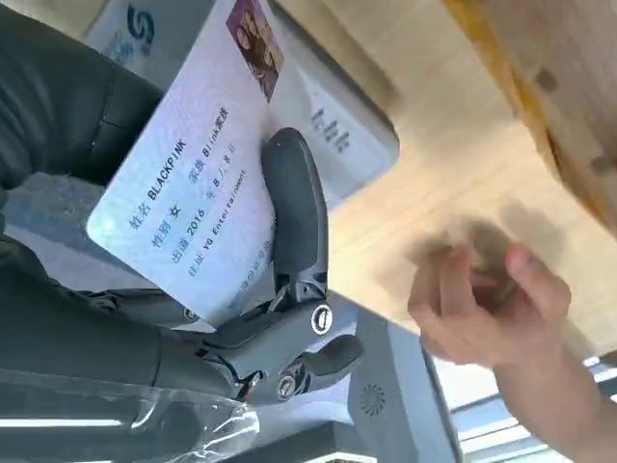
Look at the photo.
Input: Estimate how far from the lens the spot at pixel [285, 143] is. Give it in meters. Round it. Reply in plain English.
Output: 0.12m, roughly.
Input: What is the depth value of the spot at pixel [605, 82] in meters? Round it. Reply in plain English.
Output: The camera is 0.14m from the spot at pixel [605, 82].
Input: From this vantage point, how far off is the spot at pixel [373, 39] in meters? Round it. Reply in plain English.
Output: Close to 0.18m.
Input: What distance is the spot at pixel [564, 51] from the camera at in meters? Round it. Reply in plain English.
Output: Somewhere near 0.13m.
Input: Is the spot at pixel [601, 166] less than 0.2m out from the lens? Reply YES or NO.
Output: YES
